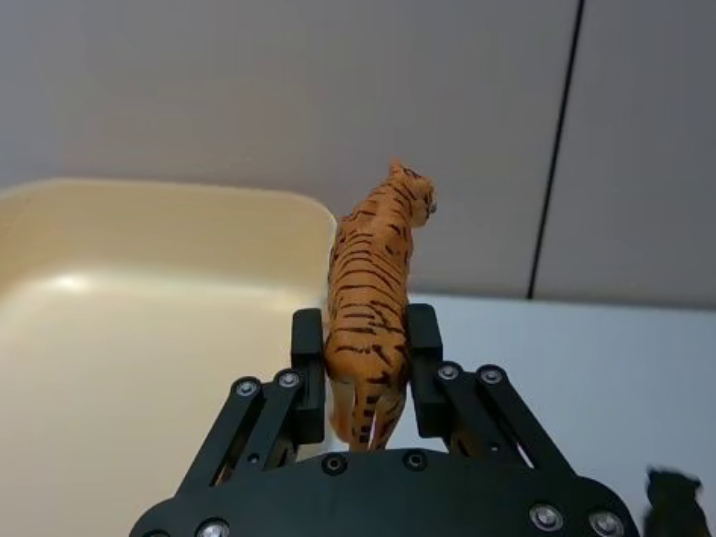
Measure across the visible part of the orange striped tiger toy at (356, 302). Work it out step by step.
Physical size ≈ 2.2 cm
Opposite edges: (328, 298), (406, 310)
Size in pixels = √((406 - 328)² + (310 - 298)²) = 79 px
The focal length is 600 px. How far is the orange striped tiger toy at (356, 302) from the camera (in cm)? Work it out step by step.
Distance from the camera = focal length · physical size / size in pixels = 600 · 2.2 / 79 = 16.7 cm
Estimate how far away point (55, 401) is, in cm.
35.8
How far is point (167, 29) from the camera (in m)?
0.380
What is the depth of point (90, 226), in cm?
44.6
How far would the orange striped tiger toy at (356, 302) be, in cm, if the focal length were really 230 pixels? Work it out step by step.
Distance from the camera = focal length · physical size / size in pixels = 230 · 2.2 / 79 = 6.4 cm
